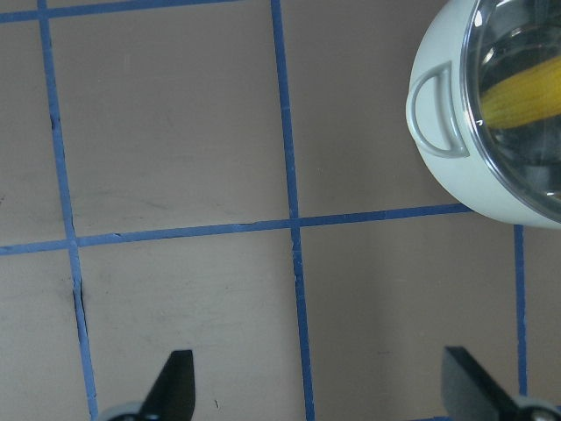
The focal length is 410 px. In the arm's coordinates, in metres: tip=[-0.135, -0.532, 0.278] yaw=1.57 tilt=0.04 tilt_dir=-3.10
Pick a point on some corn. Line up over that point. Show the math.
Corn: at (524, 98)
Where the gripper would land: (295, 247)
Gap right in the image ≈ 0.192 m
Gap up in the image ≈ 0.138 m
Image right, in the arm's axes = (cos(yaw), sin(yaw)) = (cos(1.57), sin(1.57)) = (0.001, 1.000)
Image up, in the arm's axes = (-sin(yaw), cos(yaw)) = (-1.000, 0.001)
Move = gap right · image right + gap up · image up = 0.192 · (0.001, 1.000) + 0.138 · (-1.000, 0.001) = (-0.138, 0.192) m
Goal = tip + move = (-0.135, -0.532) + (-0.138, 0.192) = (-0.273, -0.340) m
Distance to move = √((-0.138)² + 0.192²) = 0.236 m
Already lined up (within 0.02 m)? 0.236 ≥ 0.02, so no
